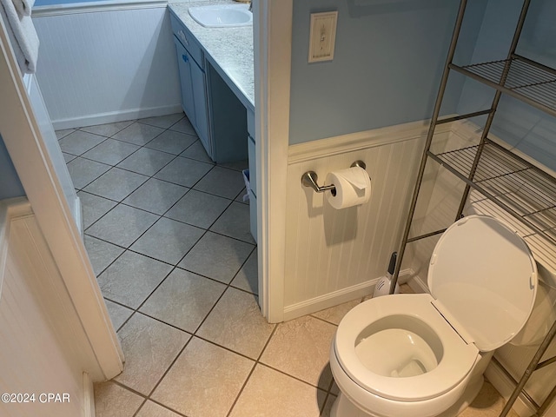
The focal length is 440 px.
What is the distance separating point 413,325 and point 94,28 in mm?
2803

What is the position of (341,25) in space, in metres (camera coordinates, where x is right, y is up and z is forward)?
(0.18, 0.53, 1.27)

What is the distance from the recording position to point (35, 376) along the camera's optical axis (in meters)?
1.09

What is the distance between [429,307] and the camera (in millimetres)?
1508

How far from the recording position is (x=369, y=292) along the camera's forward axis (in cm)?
207

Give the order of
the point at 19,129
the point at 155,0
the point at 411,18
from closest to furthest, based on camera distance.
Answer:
1. the point at 19,129
2. the point at 411,18
3. the point at 155,0

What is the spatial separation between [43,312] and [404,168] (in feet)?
4.35

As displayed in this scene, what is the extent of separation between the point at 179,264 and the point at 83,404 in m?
0.81

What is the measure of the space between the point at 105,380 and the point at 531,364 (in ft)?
4.89

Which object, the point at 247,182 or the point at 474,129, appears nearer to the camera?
the point at 474,129

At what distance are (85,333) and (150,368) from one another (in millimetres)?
336

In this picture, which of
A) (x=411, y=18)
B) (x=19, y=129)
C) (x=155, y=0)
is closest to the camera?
(x=19, y=129)

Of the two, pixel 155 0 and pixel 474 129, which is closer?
pixel 474 129

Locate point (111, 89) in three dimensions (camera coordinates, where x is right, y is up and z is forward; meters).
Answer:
(-1.24, 0.89, 3.28)

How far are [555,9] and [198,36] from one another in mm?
1799

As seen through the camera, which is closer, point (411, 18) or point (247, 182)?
point (411, 18)

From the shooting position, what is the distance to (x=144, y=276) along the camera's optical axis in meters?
2.16

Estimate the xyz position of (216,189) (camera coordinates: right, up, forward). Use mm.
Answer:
(-379, 115, 2721)

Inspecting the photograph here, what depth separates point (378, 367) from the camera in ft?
4.89

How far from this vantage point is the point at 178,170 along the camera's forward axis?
113 inches

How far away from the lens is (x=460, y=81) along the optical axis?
1.55m

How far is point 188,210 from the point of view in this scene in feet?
8.41

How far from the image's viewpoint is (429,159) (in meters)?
1.70
